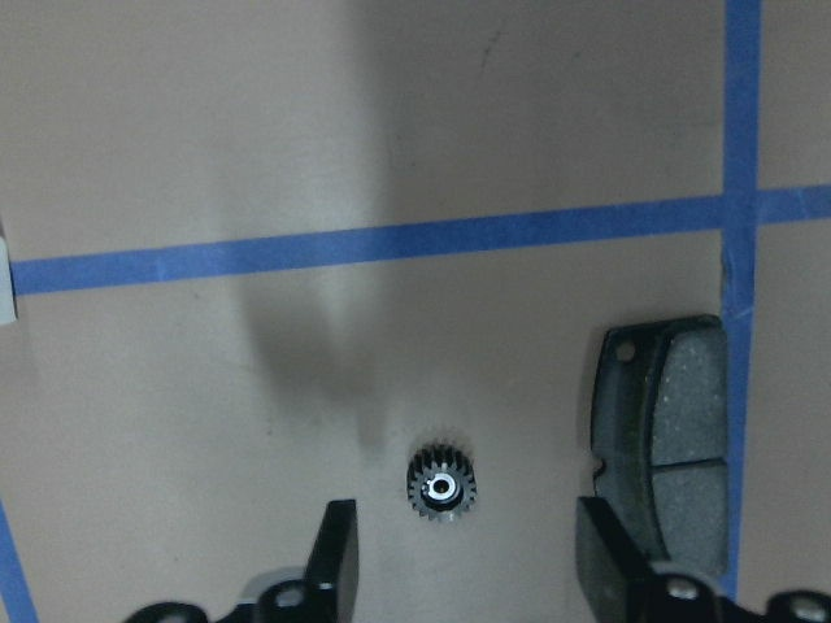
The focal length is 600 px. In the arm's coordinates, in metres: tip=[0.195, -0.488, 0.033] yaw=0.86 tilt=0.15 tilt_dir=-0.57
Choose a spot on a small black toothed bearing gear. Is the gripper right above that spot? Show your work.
Small black toothed bearing gear: pixel (439, 474)
Going straight down, the gripper lands at: (455, 465)
Offset right in the picture: about -0.005 m
Offset up in the picture: about -0.003 m
Picture right, in the arm's axes = (cos(yaw), sin(yaw)) = (cos(0.86), sin(0.86)) = (0.652, 0.758)
Picture up, in the arm's axes = (-sin(yaw), cos(yaw)) = (-0.758, 0.652)
Move = offset right * picture right + offset up * picture up = -0.005 * (0.652, 0.758) + (-0.003) * (-0.758, 0.652) = (-0.001, -0.006) m
Goal = tip + move = (0.195, -0.488) + (-0.001, -0.006) = (0.194, -0.494) m
Distance to move = sqrt((-0.001)^2 + (-0.006)^2) = 0.006 m
Lined up (within 0.02 m)? 0.006 < 0.02, so yes
